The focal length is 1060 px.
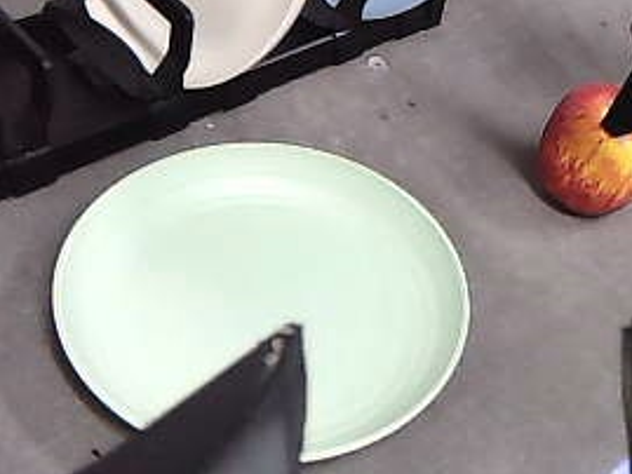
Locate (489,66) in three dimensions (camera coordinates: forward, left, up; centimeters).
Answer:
(72.2, -11.9, 11.7)

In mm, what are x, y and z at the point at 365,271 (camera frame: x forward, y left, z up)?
(575, -26, -18)

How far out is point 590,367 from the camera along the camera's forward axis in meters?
0.559

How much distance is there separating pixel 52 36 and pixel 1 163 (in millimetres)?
120

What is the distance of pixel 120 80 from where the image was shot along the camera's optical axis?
63.6 centimetres

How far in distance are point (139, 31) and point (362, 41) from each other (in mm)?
143

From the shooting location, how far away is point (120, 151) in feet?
2.050

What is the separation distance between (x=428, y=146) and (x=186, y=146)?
146mm

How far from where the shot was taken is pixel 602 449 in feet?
1.722

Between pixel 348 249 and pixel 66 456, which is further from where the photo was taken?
pixel 348 249

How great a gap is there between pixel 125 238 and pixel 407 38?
268 millimetres

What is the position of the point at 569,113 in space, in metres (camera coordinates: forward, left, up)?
(0.608, -0.148, 0.072)

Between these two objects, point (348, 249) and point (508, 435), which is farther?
point (348, 249)

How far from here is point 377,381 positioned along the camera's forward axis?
0.530m

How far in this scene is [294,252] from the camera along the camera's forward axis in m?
0.581

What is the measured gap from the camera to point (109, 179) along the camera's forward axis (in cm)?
61.0

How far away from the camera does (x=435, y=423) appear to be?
0.525 metres

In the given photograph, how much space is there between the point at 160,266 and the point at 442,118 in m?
0.215

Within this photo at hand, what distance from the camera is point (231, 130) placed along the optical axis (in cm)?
64.9

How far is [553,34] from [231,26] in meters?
0.260
